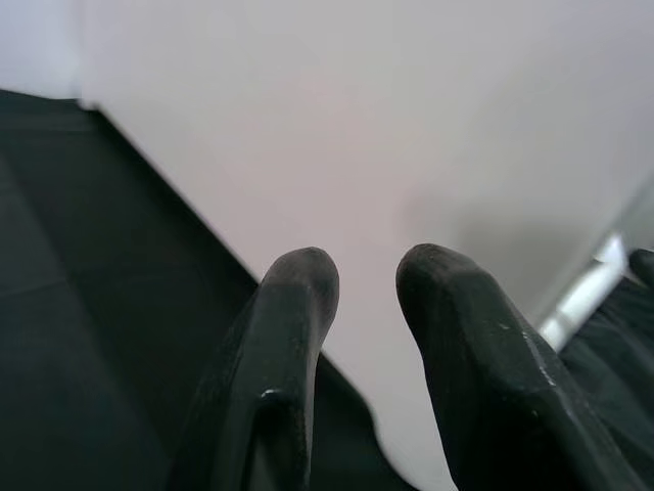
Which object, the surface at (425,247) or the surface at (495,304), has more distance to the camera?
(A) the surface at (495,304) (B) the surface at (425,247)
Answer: B
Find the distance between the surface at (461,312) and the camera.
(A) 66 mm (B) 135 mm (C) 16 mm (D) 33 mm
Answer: A
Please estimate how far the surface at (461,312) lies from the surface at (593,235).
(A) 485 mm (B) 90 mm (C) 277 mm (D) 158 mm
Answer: B
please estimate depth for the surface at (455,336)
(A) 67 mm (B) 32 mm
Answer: A
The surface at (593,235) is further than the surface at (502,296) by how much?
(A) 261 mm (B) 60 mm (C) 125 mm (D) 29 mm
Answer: B
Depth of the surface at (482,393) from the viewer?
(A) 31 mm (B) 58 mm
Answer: B
